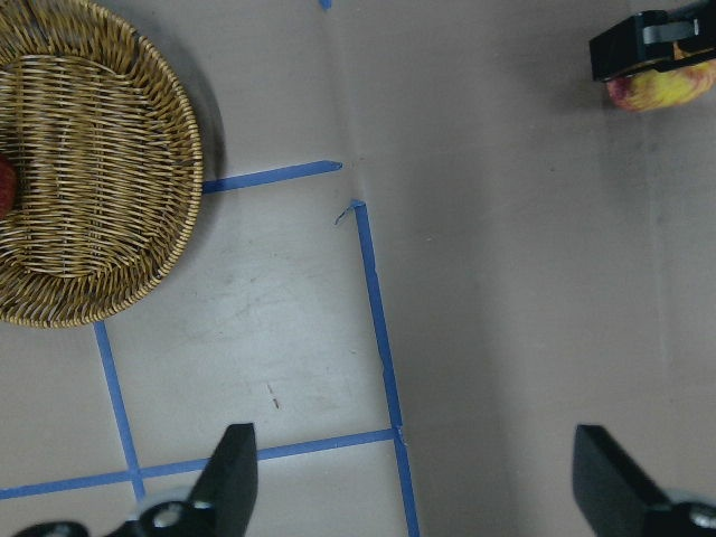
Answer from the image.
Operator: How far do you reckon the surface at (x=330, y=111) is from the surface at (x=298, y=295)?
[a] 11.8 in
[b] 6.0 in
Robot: [b]
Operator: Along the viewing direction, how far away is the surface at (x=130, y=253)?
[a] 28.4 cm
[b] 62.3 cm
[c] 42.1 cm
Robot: [c]
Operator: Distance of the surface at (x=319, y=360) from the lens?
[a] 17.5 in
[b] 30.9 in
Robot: [a]
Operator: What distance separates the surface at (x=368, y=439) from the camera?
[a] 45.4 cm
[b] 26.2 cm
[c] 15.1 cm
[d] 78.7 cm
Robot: [a]
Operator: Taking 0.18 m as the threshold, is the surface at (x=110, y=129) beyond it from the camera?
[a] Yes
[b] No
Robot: [a]
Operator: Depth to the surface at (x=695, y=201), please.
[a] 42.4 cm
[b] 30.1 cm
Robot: [a]
